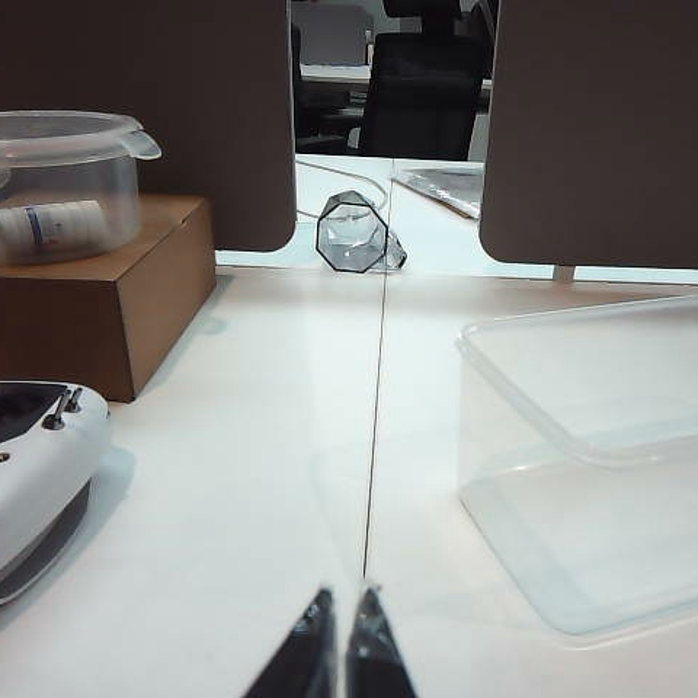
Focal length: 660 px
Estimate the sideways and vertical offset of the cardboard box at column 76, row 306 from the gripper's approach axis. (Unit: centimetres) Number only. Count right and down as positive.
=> [-23.0, 11.8]
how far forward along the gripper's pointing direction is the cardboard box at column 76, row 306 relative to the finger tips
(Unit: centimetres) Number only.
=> 35.4
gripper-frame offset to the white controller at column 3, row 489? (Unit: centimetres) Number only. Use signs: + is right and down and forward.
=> [-17.2, 11.5, 15.9]
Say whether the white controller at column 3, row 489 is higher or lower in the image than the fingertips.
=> higher
